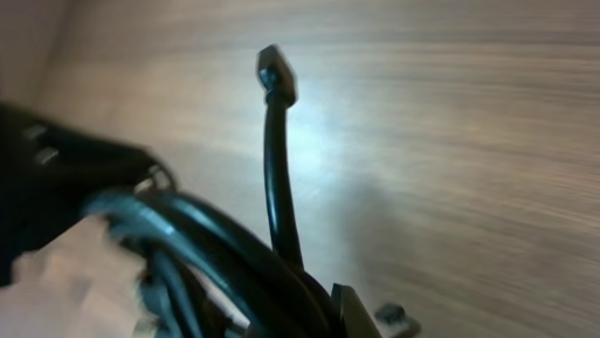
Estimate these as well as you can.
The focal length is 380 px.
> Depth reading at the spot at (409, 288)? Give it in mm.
338 mm
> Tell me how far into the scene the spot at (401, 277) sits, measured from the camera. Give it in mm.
343 mm
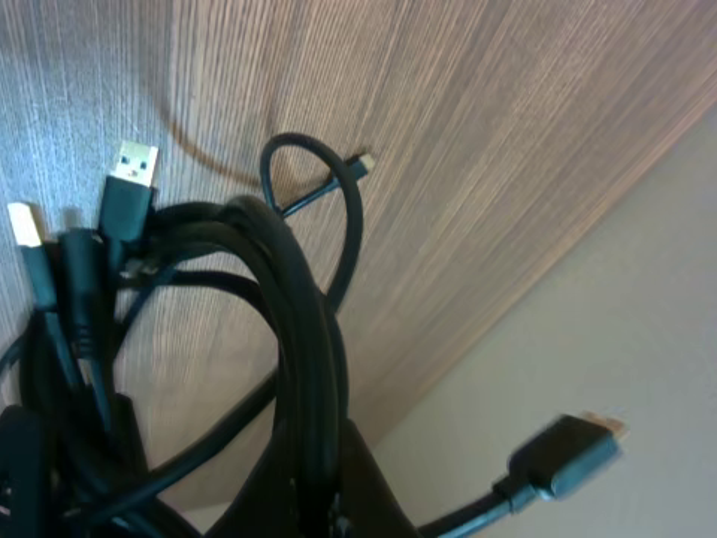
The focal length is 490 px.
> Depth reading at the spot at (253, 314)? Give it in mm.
410 mm
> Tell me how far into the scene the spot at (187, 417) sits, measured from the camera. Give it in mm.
535 mm
